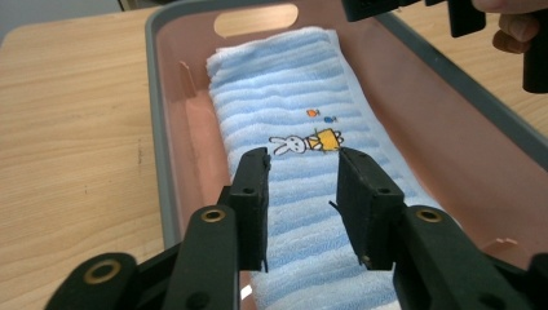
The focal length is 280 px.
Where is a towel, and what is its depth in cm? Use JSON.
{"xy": [291, 106], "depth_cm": 25.8}
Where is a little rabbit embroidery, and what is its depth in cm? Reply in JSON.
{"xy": [325, 141], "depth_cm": 23.6}
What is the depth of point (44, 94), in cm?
29.4
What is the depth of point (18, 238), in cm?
20.0
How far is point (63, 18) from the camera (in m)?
1.11
